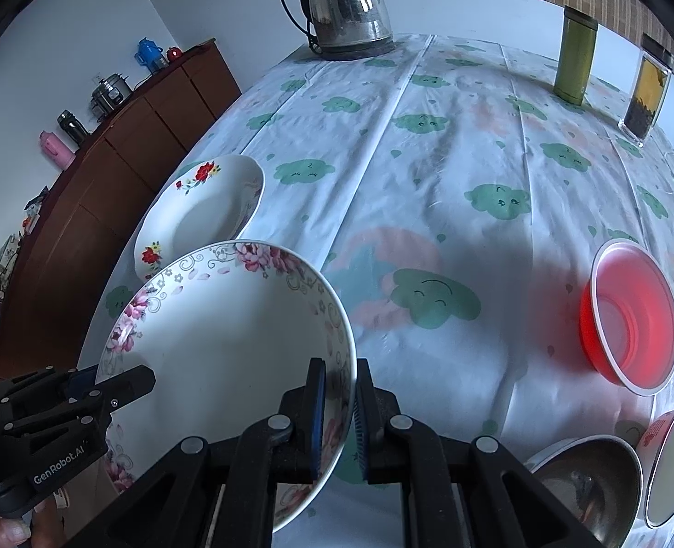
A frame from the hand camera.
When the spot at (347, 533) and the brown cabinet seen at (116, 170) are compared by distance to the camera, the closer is the spot at (347, 533).
